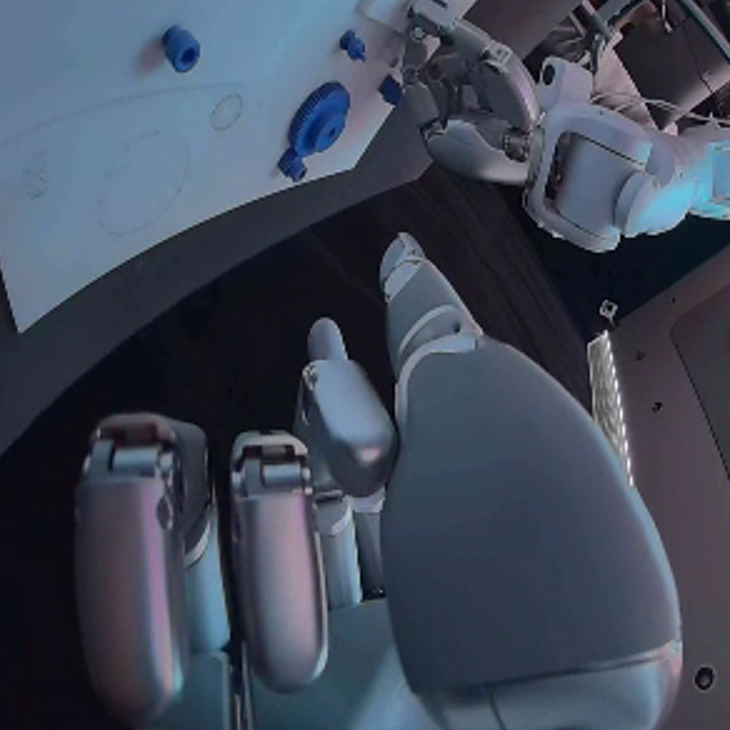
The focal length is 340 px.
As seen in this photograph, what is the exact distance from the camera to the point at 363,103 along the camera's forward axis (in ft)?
1.026

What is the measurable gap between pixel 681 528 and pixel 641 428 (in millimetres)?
635

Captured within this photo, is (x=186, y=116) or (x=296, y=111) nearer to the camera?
(x=186, y=116)

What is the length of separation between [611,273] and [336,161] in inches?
106.95

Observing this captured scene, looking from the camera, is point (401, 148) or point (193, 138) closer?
point (193, 138)

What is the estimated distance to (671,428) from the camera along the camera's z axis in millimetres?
1339

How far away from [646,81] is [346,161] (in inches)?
54.60

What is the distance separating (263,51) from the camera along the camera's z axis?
16.8 cm

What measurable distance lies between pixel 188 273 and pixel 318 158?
0.162 metres

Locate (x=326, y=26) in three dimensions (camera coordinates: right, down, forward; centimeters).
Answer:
(-3.2, -18.1, 18.6)

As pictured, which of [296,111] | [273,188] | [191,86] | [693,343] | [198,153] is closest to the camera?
[191,86]

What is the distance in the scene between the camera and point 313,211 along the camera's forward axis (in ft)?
1.518

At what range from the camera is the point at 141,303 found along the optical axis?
27.3 cm

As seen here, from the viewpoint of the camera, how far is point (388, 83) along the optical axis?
0.301 metres

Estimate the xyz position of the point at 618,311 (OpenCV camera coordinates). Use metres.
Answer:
(2.034, -0.391, 2.238)

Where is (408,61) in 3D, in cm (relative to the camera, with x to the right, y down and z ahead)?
(3.2, -21.9, 25.9)

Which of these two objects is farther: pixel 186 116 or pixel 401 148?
pixel 401 148

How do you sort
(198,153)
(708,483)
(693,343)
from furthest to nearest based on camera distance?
(693,343) > (708,483) > (198,153)

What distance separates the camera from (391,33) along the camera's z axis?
23.9 cm

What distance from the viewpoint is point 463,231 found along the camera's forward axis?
1.616 meters

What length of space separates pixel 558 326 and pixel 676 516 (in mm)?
1354

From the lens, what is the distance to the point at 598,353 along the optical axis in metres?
2.255

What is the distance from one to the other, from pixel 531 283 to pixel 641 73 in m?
1.295
